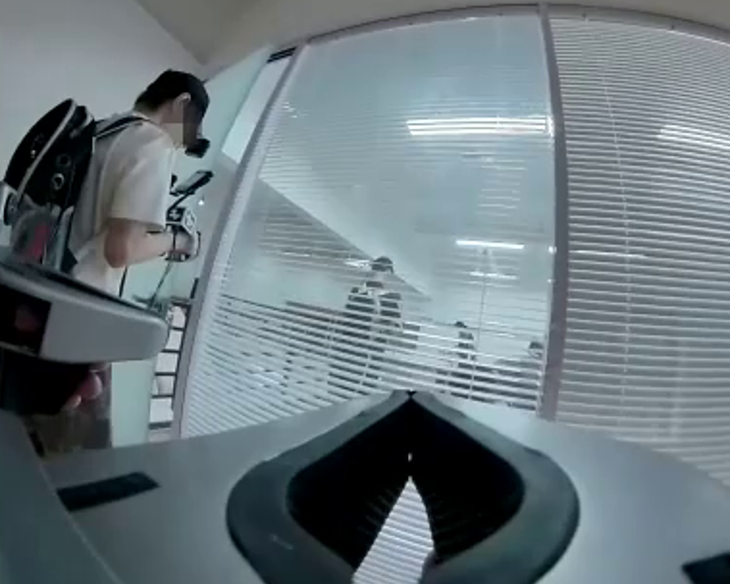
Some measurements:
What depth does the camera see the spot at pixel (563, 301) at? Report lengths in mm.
It's about 462 mm away.
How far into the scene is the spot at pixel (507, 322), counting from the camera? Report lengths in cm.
50.7 cm from the camera.
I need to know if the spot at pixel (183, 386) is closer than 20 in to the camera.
No.
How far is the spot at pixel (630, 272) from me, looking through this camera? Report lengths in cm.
That's 41.0 cm.
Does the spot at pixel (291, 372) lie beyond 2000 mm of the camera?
No.
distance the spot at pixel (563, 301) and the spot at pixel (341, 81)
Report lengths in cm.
Just about 90.0 cm.
